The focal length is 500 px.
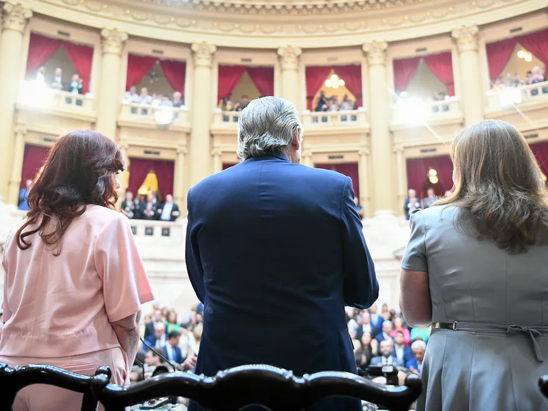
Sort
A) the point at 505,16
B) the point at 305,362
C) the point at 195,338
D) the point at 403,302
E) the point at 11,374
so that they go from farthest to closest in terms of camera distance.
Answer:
1. the point at 505,16
2. the point at 195,338
3. the point at 403,302
4. the point at 305,362
5. the point at 11,374

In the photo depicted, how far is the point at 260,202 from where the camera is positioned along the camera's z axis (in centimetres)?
173

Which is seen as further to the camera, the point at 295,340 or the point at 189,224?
the point at 189,224

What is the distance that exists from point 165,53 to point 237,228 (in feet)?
52.6

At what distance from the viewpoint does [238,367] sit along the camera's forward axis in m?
1.10

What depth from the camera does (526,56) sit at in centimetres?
1571

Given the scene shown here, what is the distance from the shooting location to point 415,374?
3.66ft

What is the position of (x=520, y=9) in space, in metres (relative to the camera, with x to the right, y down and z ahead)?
(7.31, -5.80, 14.66)

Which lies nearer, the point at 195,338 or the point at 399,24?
the point at 195,338

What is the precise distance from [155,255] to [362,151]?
7.16 meters

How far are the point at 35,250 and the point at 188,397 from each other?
3.47ft

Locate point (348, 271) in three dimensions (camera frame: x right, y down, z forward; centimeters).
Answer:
(26, 23, 174)

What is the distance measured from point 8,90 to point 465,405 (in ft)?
51.1

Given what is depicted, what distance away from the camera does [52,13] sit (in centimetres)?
1494

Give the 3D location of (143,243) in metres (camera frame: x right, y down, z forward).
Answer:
(-3.65, 1.07, 14.06)

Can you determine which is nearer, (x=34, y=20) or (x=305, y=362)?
(x=305, y=362)

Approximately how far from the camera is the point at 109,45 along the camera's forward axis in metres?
15.7

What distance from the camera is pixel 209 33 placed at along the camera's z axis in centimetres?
1656

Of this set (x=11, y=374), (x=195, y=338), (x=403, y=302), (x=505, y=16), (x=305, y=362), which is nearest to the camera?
(x=11, y=374)

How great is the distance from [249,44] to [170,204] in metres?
6.01

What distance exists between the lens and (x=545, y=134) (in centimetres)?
1439

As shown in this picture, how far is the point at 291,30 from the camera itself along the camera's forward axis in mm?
16804

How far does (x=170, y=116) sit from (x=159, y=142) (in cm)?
90
